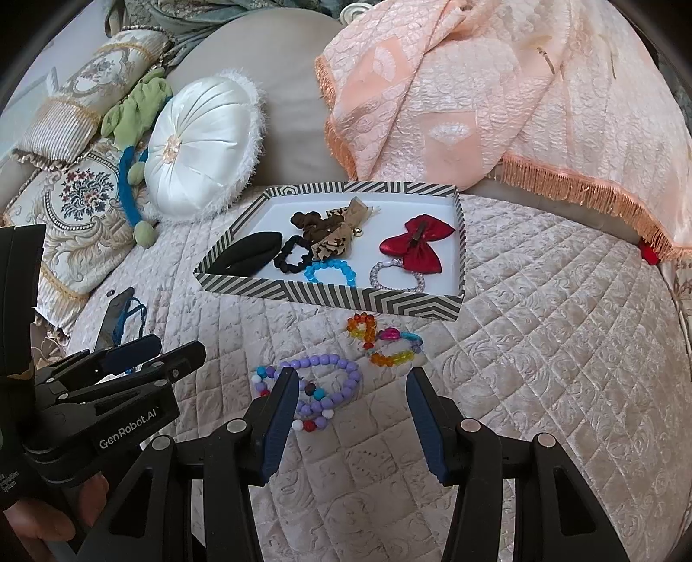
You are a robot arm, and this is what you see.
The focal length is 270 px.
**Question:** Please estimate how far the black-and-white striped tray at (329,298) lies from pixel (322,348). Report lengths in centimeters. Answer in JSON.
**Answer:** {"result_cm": 5.1}

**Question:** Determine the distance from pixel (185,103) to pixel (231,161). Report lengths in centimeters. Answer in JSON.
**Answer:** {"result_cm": 21.6}

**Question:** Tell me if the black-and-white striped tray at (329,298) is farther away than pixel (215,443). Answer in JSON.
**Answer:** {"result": true}

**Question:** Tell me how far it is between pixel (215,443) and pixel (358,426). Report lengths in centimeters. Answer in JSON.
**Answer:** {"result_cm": 14.9}

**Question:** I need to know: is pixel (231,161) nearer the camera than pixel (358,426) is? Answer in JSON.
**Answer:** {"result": false}

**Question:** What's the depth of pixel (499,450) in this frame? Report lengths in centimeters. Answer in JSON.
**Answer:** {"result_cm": 6.1}

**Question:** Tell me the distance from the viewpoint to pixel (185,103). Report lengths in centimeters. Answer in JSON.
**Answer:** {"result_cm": 37.7}

